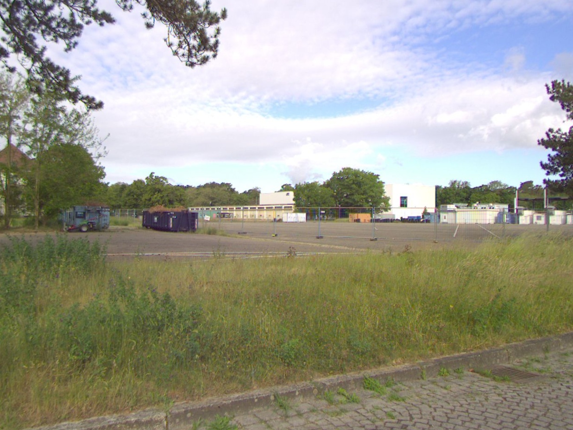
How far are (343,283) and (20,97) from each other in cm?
2568

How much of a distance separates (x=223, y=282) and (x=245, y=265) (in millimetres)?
1770

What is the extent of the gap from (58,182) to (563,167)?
102 feet

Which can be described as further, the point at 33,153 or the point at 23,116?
the point at 33,153

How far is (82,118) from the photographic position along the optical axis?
1167 inches

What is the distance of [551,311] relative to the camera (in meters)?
7.12

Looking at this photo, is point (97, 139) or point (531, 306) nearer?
point (531, 306)

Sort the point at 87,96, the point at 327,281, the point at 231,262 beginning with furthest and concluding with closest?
the point at 87,96 → the point at 231,262 → the point at 327,281

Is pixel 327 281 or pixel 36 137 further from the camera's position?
pixel 36 137

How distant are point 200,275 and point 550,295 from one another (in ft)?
18.7

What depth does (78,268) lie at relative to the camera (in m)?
7.34

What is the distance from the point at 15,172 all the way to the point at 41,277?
74.5ft

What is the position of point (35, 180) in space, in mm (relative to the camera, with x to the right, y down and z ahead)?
(-15819, -2087, 27049)

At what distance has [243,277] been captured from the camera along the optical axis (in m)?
8.01

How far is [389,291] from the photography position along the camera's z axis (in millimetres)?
7642

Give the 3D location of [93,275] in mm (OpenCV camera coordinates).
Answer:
(-3220, 974, 7299)

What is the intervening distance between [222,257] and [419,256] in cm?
448

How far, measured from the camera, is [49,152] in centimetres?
2689

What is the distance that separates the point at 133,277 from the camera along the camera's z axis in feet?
23.8

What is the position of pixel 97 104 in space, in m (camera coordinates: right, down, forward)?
(-5.56, -3.10, 12.76)

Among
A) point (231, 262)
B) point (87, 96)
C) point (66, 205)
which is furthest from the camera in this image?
point (66, 205)

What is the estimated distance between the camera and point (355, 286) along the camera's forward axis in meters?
7.63

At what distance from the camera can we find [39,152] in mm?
27872
